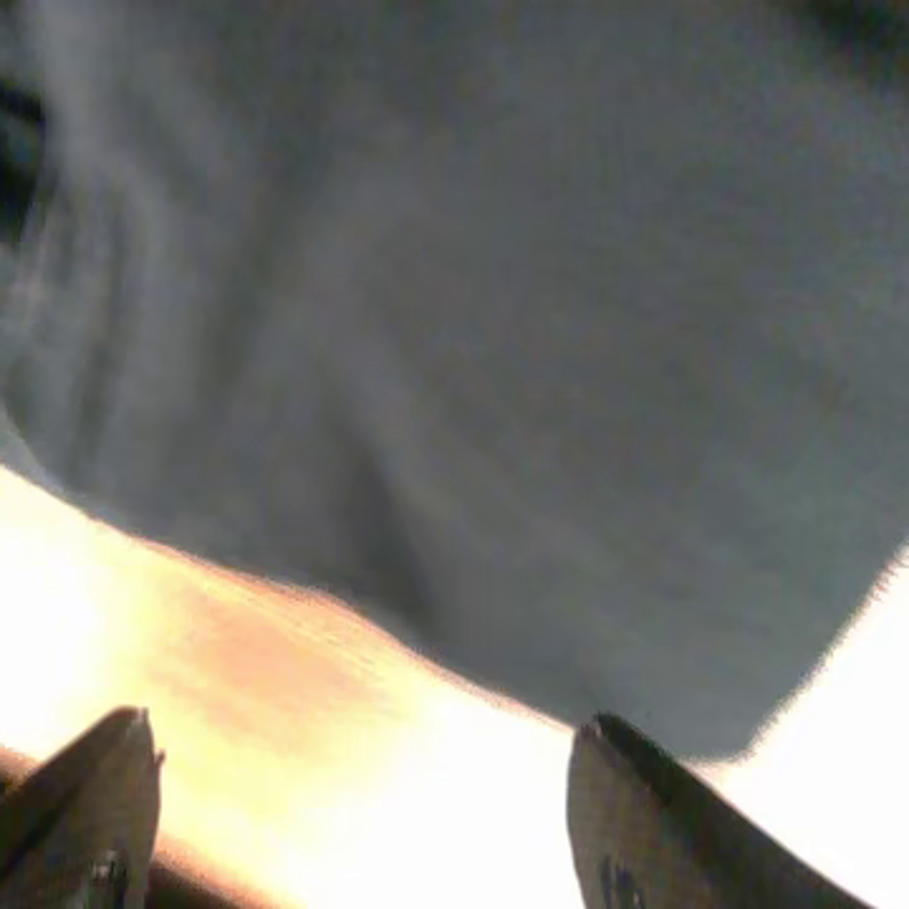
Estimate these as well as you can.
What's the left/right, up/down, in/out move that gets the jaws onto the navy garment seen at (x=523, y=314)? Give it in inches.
1.2 to the right, 1.1 up, 3.4 forward
